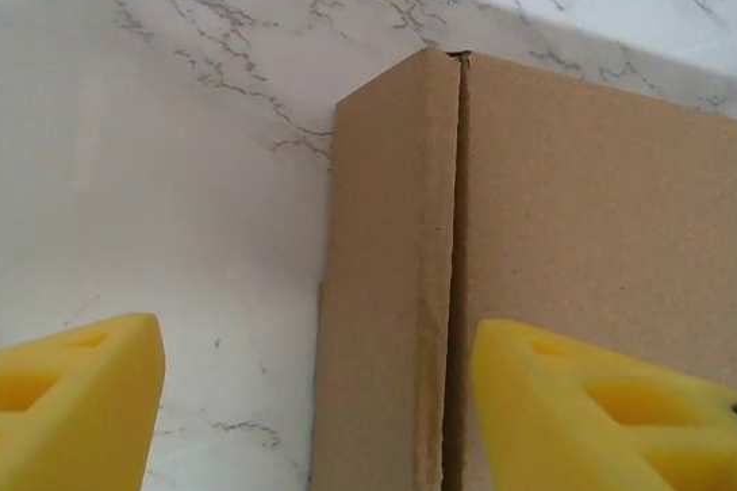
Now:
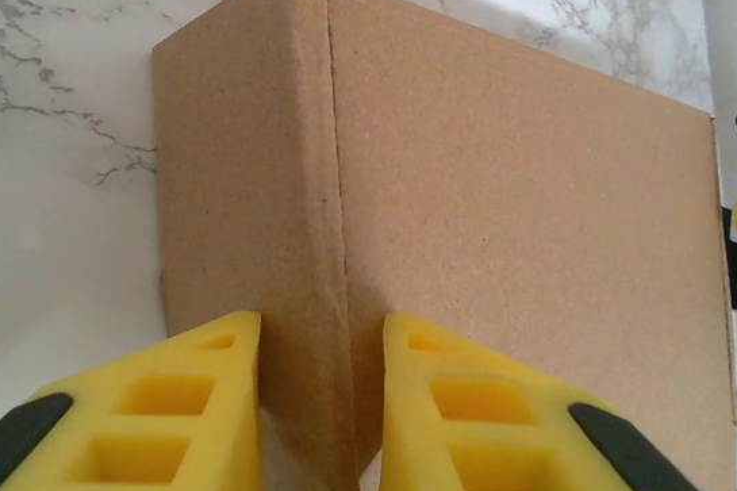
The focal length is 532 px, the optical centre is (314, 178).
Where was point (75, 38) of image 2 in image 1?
[274, 44]
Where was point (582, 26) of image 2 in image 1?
out of view
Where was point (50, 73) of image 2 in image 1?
[253, 66]
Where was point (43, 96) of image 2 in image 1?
[245, 81]
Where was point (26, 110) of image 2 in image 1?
[232, 88]
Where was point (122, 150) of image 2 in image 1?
[293, 129]
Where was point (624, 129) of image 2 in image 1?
out of view
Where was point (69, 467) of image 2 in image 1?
on the gripper
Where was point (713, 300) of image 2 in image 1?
out of view
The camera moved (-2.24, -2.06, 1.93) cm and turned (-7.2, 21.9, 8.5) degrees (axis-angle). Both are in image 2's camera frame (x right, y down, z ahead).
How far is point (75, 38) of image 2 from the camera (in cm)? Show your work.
Match in image 1: (274, 44)
Lens distortion: small
Corrected for the turn = (274, 44) rotated by (7.2, -21.9, -8.5) degrees = (16, -26)
Disparity in y = -26 - 38 = -64 px
Pixels from centre = -26 - 178 = -204 px
Depth = (focal length * move down - pixels from centre * move ahead) / disparity = (532 * (-2.06) - (-204) * 1.93) / (-64) = (-1095.92 - (-393.72)) / (-64) = -702.2 / (-64) = 11.0 cm
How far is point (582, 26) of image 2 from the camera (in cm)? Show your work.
Match in image 1: out of view, so can't triangulate
Depth by eye ≈ 31.3 cm
